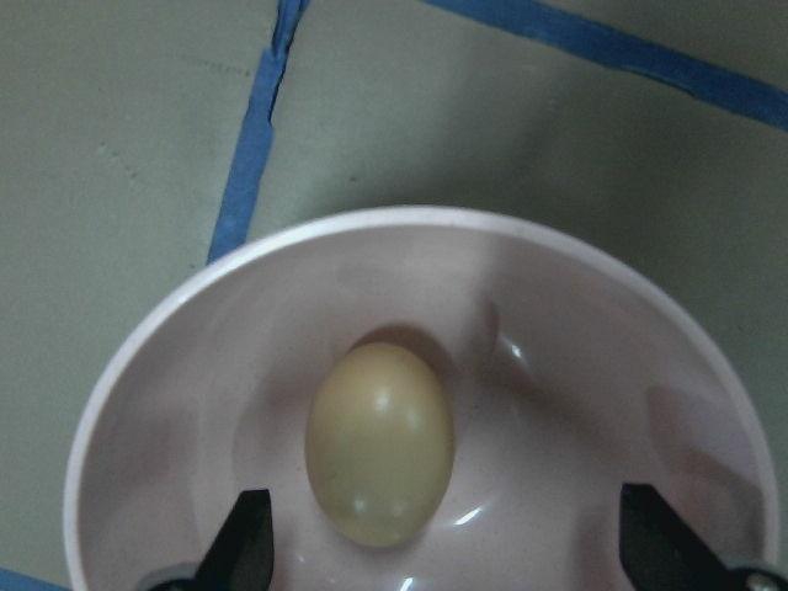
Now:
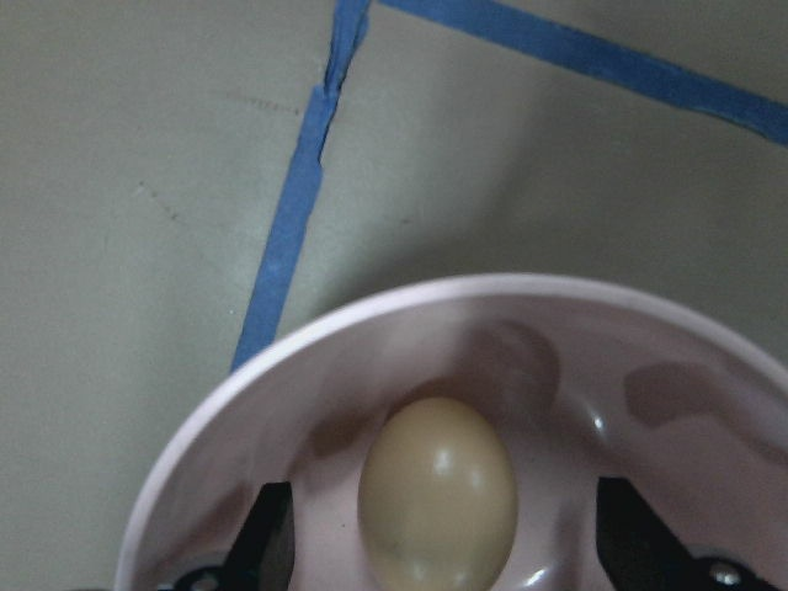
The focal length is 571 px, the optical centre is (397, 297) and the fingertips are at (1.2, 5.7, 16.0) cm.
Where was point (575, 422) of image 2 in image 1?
[512, 370]
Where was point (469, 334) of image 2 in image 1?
[411, 278]
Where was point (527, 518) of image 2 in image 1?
[462, 461]
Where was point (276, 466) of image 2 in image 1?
[229, 408]
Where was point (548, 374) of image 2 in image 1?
[488, 324]
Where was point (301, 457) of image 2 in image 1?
[254, 402]
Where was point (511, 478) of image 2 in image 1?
[448, 420]
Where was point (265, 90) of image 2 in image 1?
[217, 53]
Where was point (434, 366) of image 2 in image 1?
[380, 312]
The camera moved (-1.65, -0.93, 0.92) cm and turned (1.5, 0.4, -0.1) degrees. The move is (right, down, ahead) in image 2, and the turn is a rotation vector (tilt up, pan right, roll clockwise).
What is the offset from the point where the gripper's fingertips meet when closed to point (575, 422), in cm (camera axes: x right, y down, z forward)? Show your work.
Match in image 1: (512, 370)
Lens distortion: small
Without the rotation = (512, 370) rotated by (-1.5, -0.4, 0.1) degrees = (508, 385)
Shift in x = 508 − 575 = -67 px
Pixels from centre = 508 − 397 = 111 px
Depth = (focal length × move right − pixels from centre × move ahead) ÷ shift = (571 × (-1.65) − 111 × 0.92) ÷ (-67) = (-942.15 − 102.12) ÷ (-67) = -1044.27 ÷ (-67) = 15.6 cm
Right of the camera = (x − centre x) × depth ÷ focal length = (575 − 397) × 15.6 ÷ 571 = 4.9 cm
Down from the camera = (y − centre y) × depth ÷ focal length = (422 − 297) × 15.6 ÷ 571 = 3.4 cm
From the fingertips = (right, down, depth) − fingertips = (4.9, 3.4, 15.6) − (1.2, 5.7, 16.0) = (3.7, -2.3, -0.4) cm
Between the fingers? no
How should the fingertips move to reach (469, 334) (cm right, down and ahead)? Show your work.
Match in image 1: (411, 278)
Lens distortion: small
Without the rotation = (411, 278) rotated by (-1.5, -0.4, 0.1) degrees = (407, 293)
Shift in x = 407 − 469 = -62 px
Pixels from centre = 407 − 397 = 10 px
Depth = (focal length × move right − pixels from centre × move ahead) ÷ shift = (571 × (-1.65) − 10 × 0.92) ÷ (-62) = (-942.15 − 9.2) ÷ (-62) = -951.35 ÷ (-62) = 15.3 cm
Right of the camera = (x − centre x) × depth ÷ focal length = (469 − 397) × 15.3 ÷ 571 = 1.9 cm
Down from the camera = (y − centre y) × depth ÷ focal length = (334 − 297) × 15.3 ÷ 571 = 1.0 cm
From the fingertips = (right, down, depth) − fingertips = (1.9, 1.0, 15.3) − (1.2, 5.7, 16.0) = (0.7, -4.7, -0.7) cm
Between the fingers? no
